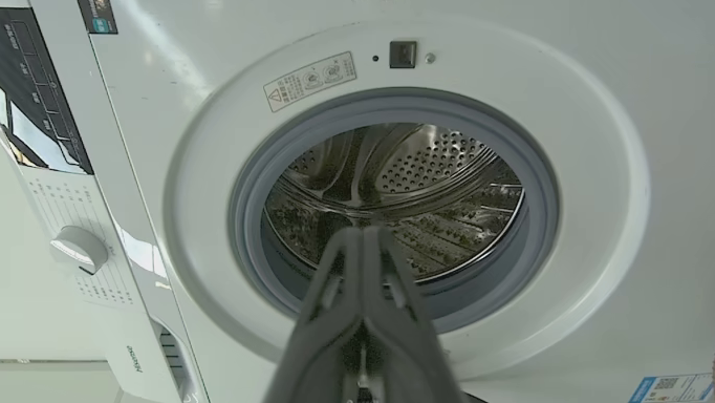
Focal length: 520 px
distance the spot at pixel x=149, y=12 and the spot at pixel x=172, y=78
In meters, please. The vector from the spot at pixel x=149, y=12 to the spot at pixel x=172, y=78 has a length of 0.05 meters.
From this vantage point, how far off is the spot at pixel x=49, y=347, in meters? The depth of the spot at pixel x=49, y=347 is 1.58 meters.
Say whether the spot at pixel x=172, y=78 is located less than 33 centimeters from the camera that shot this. Nope.
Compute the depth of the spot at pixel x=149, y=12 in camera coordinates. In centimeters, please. Relative to the camera, the spot at pixel x=149, y=12 sits at a depth of 39 centimeters.
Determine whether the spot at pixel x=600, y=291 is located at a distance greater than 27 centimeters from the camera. Yep.
